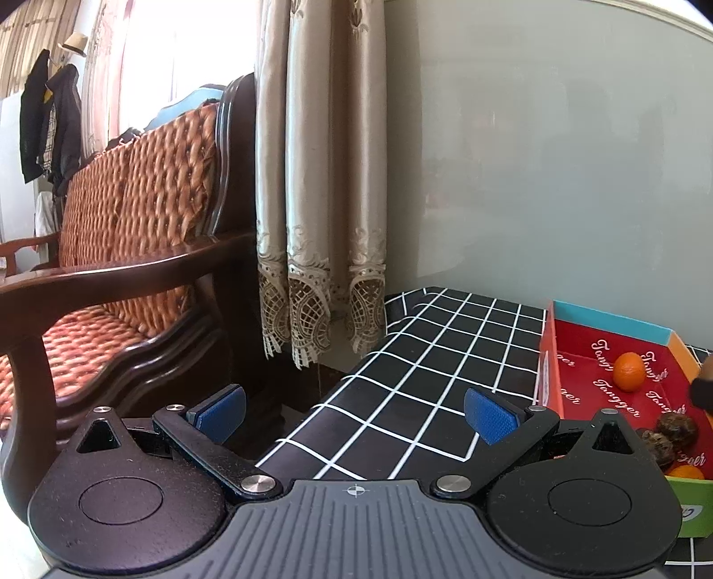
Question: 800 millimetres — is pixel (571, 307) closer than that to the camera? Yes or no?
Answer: Yes.

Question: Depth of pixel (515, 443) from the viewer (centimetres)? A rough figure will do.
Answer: 7 centimetres.

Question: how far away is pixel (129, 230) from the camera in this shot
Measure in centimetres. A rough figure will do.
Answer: 71 centimetres.

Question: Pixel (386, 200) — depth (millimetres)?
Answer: 514 millimetres.

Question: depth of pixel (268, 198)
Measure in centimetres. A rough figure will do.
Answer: 47 centimetres.

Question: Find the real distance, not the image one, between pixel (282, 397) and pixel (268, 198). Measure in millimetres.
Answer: 435 millimetres.

